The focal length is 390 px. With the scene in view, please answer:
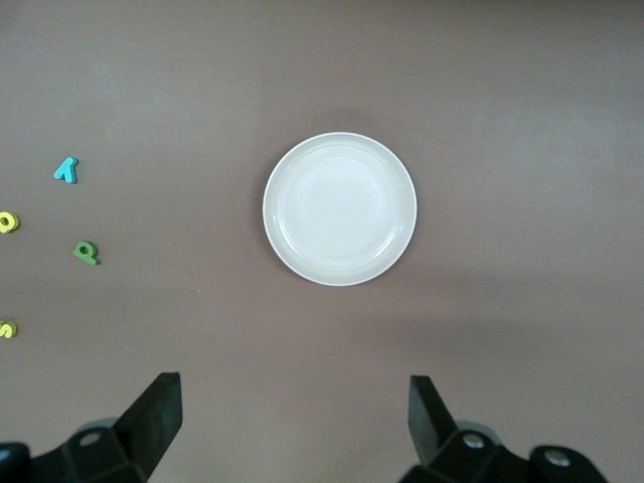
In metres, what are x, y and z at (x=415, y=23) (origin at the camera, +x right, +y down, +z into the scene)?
(0.114, -0.277, 0.487)

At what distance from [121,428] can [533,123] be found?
0.564m

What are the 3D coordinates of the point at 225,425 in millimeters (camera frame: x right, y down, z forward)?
(-147, 271, 576)

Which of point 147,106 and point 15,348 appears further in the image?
point 15,348

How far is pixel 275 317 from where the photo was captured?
0.549 metres

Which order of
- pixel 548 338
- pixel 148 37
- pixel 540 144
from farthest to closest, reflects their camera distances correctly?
pixel 548 338 > pixel 540 144 > pixel 148 37

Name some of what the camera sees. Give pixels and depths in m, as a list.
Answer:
- empty beige plate [340,208]: 0.520 m

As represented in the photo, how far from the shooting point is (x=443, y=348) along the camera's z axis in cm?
56.3

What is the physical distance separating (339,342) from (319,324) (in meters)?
0.040

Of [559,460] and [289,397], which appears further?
[289,397]

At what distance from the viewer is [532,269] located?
54.7 cm

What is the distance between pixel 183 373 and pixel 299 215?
0.938 feet

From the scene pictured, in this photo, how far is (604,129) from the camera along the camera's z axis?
516mm

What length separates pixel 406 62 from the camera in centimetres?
49.5

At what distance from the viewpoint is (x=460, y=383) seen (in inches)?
22.54

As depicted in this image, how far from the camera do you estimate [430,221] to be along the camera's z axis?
53.1 cm

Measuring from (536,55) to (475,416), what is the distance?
0.511 metres

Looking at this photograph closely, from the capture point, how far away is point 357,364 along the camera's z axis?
56.5cm
